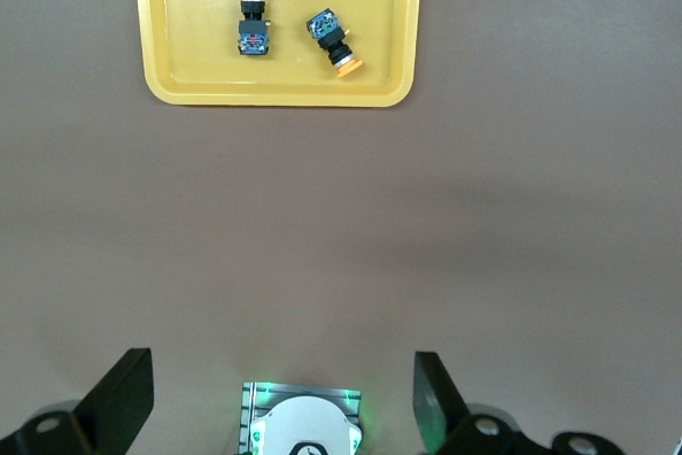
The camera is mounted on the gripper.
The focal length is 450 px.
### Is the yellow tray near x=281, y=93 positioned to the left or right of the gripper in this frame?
Left

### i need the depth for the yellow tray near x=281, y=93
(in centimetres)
About 56.6 cm

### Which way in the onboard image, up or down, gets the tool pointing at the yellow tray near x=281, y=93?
Up

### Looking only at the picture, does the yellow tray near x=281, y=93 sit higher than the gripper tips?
Yes

